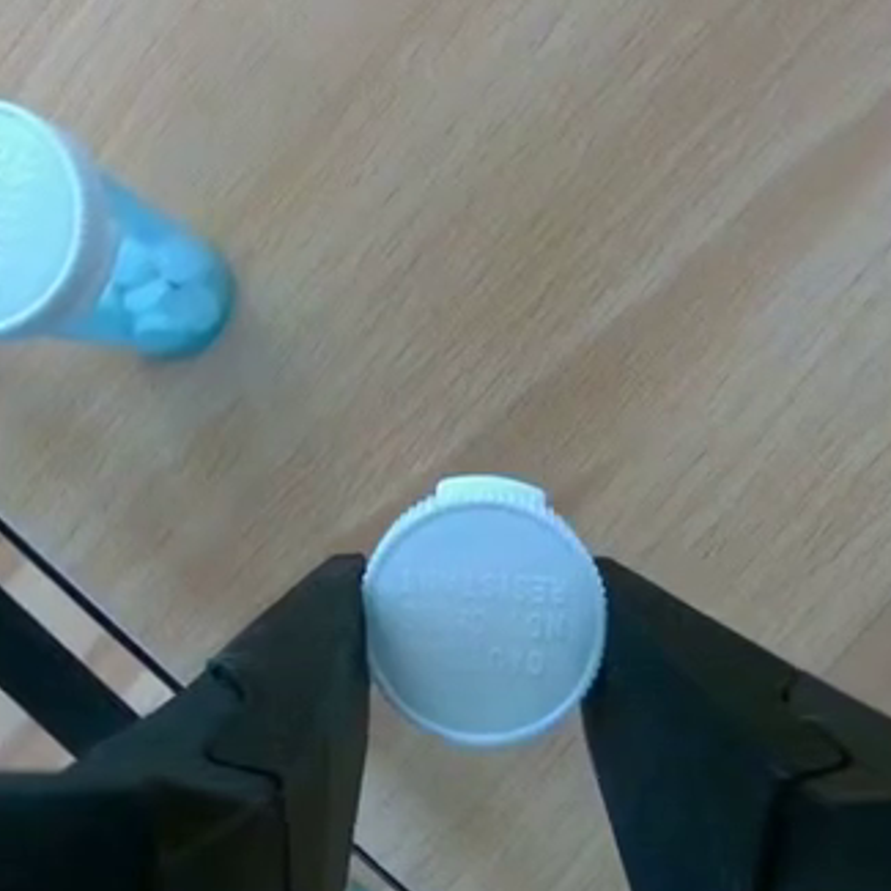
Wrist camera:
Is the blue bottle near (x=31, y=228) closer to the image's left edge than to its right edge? Yes
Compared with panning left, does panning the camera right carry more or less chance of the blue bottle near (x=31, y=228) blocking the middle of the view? Less
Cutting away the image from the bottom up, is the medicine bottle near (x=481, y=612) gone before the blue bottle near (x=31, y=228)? Yes
